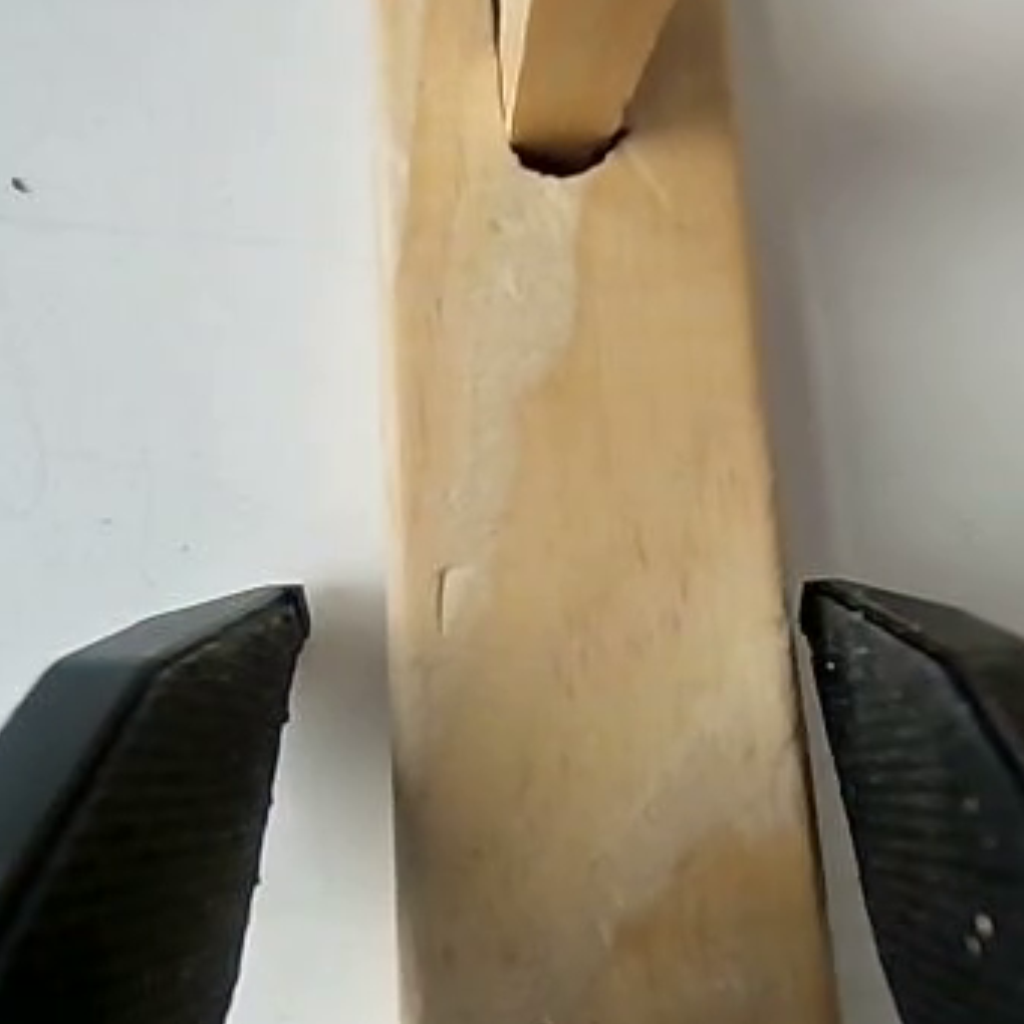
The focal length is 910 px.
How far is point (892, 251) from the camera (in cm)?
12.2
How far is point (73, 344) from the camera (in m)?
0.108
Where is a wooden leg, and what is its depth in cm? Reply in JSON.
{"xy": [621, 1010], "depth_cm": 8.1}
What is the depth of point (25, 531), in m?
0.104
